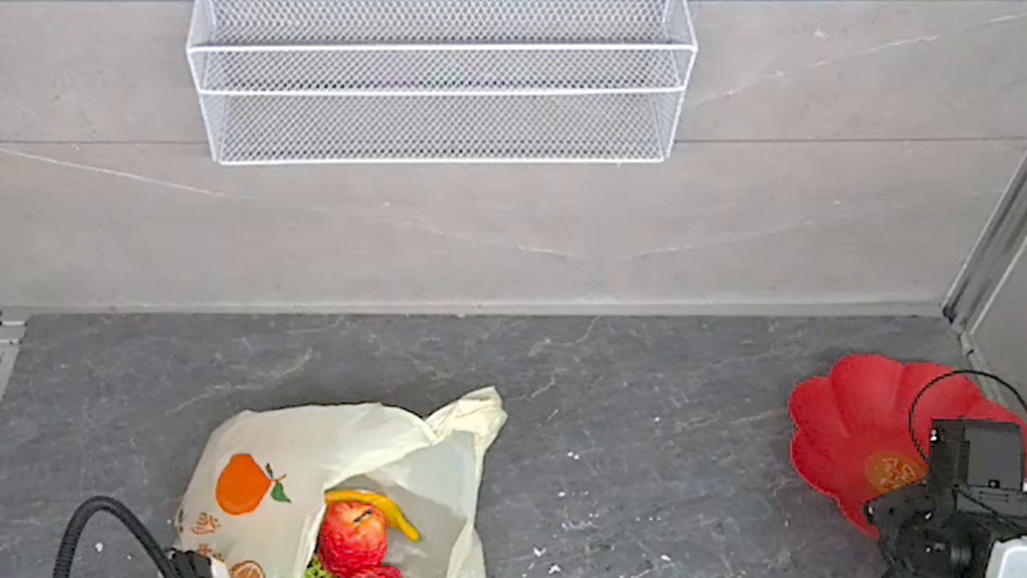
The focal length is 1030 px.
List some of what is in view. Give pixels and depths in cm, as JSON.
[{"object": "white wire mesh basket", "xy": [371, 81], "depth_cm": 95.4}]
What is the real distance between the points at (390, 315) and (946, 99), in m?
0.634
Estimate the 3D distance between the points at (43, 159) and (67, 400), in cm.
26.3
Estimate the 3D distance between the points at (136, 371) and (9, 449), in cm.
16.0
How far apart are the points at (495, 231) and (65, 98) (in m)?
0.475
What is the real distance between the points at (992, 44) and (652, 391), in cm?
47.3
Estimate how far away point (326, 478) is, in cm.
82.3
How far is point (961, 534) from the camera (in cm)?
70.1
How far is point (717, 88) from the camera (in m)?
1.039
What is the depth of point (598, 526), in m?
1.047
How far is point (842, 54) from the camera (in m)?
1.009
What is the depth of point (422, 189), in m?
1.144
